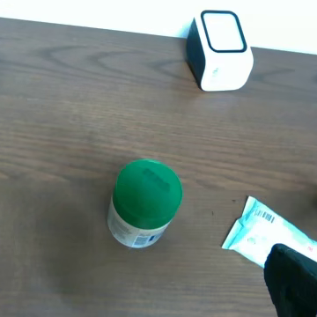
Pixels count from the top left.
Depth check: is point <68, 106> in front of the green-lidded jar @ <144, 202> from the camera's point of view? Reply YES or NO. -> NO
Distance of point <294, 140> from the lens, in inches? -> 19.2
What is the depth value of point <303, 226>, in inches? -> 15.4
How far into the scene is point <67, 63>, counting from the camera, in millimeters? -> 474
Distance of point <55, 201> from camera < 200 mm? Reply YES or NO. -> NO
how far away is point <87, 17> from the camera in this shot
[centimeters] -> 53.6
